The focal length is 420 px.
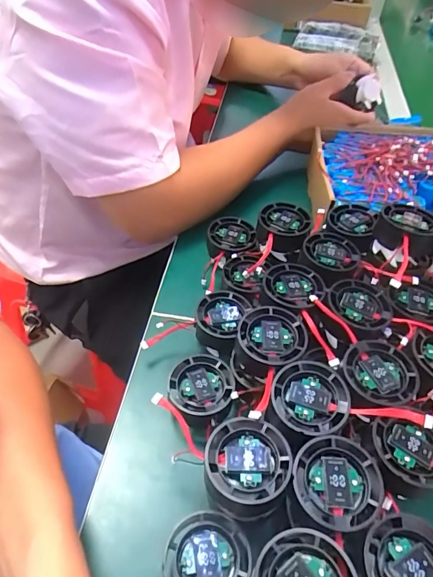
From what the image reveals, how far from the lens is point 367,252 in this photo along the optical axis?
1.282 feet

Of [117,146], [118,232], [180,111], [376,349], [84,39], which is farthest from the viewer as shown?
[118,232]

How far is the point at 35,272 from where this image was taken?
0.626m

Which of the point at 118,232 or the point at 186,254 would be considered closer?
the point at 186,254

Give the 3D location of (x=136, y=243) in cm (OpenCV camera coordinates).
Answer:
(-11.6, -6.5, 60.3)

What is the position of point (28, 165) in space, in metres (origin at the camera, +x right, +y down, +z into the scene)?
(-0.230, -0.150, 0.510)

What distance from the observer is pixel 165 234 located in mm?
495

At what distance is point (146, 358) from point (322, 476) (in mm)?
188

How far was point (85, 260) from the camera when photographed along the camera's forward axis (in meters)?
0.605

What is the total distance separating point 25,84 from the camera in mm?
397

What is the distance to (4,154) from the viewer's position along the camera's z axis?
1.691 ft

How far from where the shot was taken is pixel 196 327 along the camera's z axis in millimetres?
370

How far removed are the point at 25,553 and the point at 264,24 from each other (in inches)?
31.08

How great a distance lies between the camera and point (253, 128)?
49.1 cm

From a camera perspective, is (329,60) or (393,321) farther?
(329,60)

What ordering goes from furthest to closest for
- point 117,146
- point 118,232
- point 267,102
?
point 267,102 → point 118,232 → point 117,146

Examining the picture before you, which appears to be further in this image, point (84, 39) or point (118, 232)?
point (118, 232)

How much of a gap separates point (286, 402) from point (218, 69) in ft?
2.115

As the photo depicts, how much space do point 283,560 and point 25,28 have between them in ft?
1.445

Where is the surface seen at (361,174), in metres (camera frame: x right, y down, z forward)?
(0.164, -0.129, 0.474)

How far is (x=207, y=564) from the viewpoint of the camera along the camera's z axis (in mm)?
251

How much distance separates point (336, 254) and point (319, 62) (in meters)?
0.376

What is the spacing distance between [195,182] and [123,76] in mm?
126
